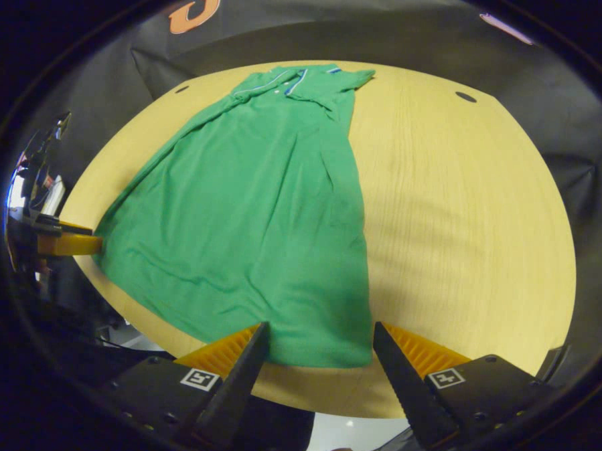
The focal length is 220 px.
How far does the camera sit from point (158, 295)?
167 millimetres

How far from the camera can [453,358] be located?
0.068 meters

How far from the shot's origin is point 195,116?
302mm

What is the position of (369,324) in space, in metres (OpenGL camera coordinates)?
(0.050, -0.082, -0.136)

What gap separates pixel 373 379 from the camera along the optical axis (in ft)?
0.379

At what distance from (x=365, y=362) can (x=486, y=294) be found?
0.125 metres

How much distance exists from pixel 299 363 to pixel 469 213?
0.218 meters

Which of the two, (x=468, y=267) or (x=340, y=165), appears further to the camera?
(x=340, y=165)

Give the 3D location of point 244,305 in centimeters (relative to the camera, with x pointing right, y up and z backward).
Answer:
(-4.6, -7.2, -15.7)

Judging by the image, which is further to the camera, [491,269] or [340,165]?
[340,165]

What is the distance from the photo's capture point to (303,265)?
0.539 feet

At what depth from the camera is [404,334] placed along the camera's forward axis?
0.354ft

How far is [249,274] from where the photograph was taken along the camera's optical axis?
0.554 ft

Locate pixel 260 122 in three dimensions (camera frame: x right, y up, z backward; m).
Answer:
(-0.062, 0.169, -0.272)

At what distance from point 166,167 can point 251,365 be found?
0.279 meters

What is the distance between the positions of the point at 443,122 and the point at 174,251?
0.404 metres

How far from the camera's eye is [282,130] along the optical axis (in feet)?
0.829

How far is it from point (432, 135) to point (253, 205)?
24.8 centimetres

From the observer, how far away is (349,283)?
15.3 centimetres

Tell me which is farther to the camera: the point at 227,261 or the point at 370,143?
the point at 370,143

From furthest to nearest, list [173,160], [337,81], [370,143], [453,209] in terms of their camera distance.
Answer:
[337,81] > [173,160] > [370,143] > [453,209]

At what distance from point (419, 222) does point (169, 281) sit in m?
0.242

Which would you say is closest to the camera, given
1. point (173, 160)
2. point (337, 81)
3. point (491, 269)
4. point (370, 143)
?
point (491, 269)
